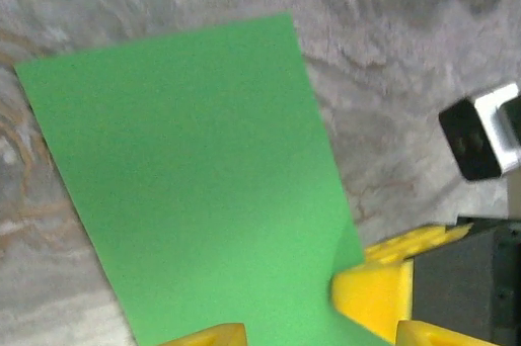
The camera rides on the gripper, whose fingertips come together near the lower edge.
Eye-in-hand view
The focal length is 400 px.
fingers to the green paper at pixel (x=198, y=184) forward along the gripper's pointing direction	7.8 cm
wrist-cam fingertip alignment to the green paper at pixel (x=198, y=184)	left: 4.9 cm, up: 0.6 cm
